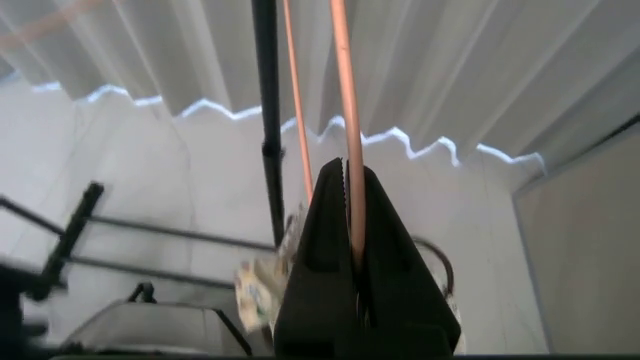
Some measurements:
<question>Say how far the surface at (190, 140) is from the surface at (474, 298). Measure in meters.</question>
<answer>1.183</answer>
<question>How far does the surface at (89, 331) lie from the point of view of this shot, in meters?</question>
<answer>0.705</answer>
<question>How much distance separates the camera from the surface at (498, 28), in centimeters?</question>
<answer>84.2</answer>
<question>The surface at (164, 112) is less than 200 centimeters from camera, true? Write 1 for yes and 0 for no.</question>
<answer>1</answer>
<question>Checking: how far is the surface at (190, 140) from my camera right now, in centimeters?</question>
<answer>126.7</answer>
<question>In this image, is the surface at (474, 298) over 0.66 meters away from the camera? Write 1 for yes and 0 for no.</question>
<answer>1</answer>
